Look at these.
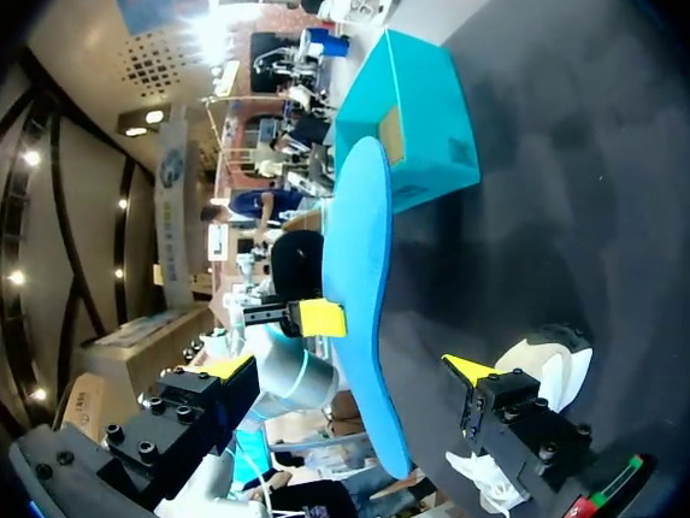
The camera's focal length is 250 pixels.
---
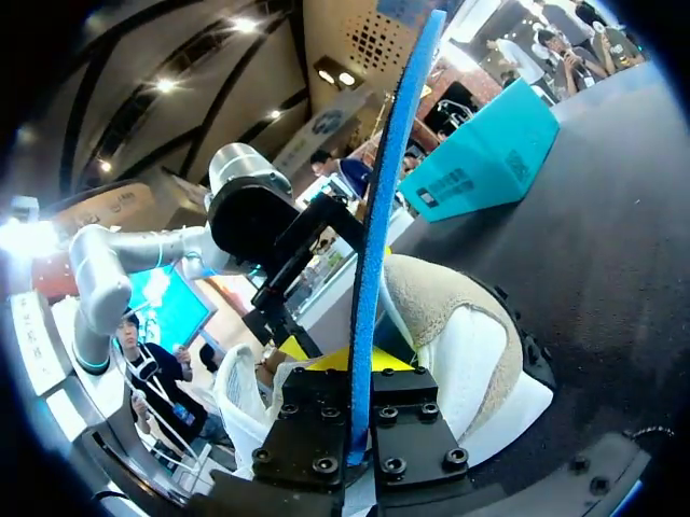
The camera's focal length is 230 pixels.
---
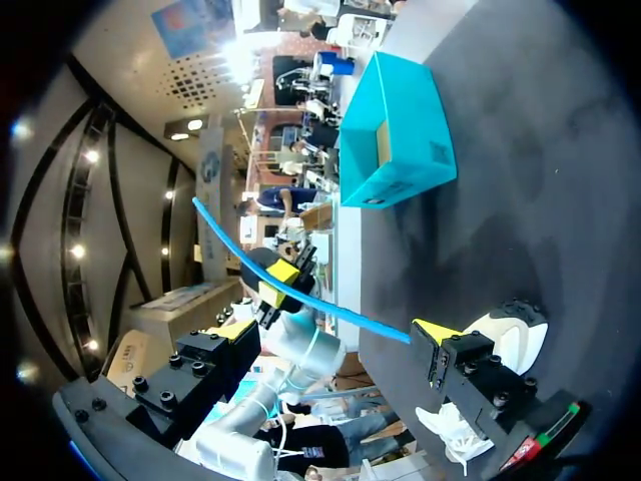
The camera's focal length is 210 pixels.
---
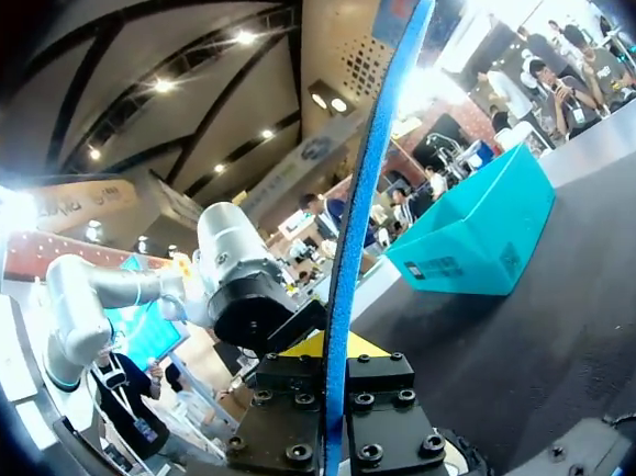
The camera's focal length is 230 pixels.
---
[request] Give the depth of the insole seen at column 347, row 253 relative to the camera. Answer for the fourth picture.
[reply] 0.06 m
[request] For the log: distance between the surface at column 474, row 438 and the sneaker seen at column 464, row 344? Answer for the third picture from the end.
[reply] 0.05 m
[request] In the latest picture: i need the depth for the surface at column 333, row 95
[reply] 5.99 m
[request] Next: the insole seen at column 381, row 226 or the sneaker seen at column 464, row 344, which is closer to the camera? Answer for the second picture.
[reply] the insole
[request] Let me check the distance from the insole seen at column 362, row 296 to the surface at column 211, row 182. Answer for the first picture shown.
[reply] 7.23 m
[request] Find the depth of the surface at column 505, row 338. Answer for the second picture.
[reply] 0.09 m
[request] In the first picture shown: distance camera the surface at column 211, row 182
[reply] 6.01 m
